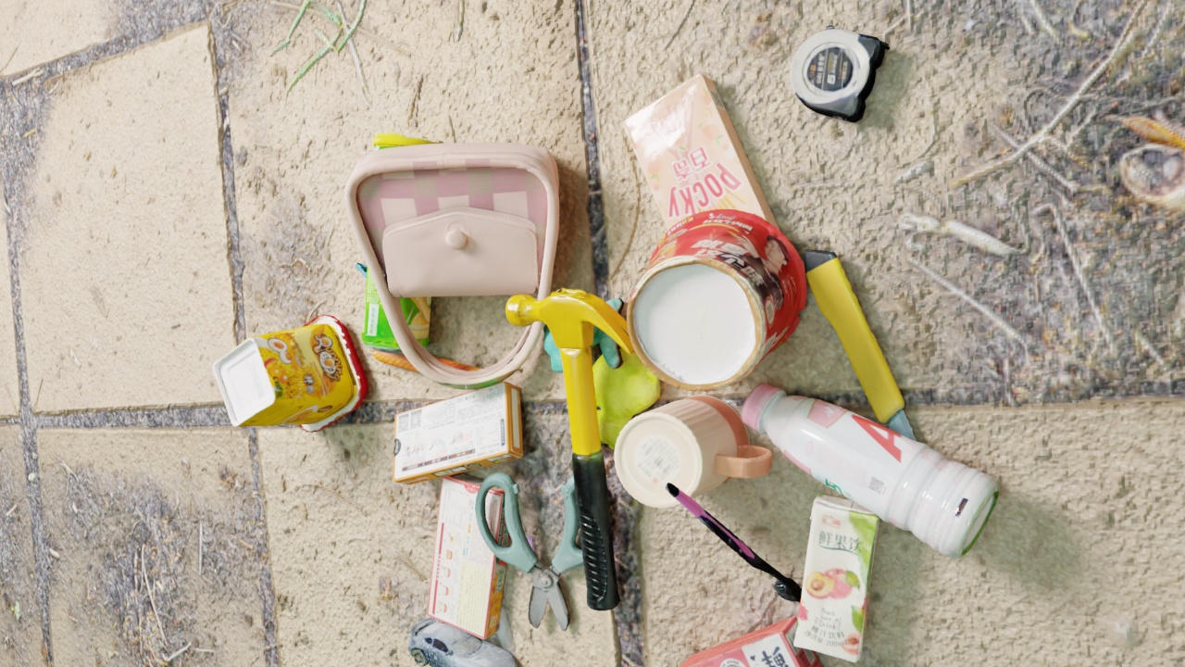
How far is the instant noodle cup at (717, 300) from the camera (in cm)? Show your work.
Edges: (715, 209), (715, 389)
True size across the view ~ 14.4 cm
Size in the image = 389 - 209 = 180 px
Focal length ~ 850 px
Distance = focal length * true size / size in the image = 850 * 14.4 / 180 = 68.0 cm
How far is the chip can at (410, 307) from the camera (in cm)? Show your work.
Edges: (393, 132), (392, 353)
True size across the view ~ 22.8 cm
Size in the image = sqrt((393 - 392)**2 + (353 - 132)**2) = 221 px
Distance = focal length * true size / size in the image = 850 * 22.8 / 221 = 87.7 cm
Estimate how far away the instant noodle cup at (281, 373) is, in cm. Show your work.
Edges: (224, 403), (360, 358)
True size across the view ~ 15.7 cm
Size in the image = sqrt((360 - 224)**2 + (403 - 358)**2) = 143 px
Distance = focal length * true size / size in the image = 850 * 15.7 / 143 = 93.3 cm
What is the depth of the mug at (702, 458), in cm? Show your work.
Edges: (616, 473), (746, 428)
True size across the view ~ 11.5 cm
Size in the image = sqrt((746 - 616)**2 + (473 - 428)**2) = 138 px
Distance = focal length * true size / size in the image = 850 * 11.5 / 138 = 70.8 cm
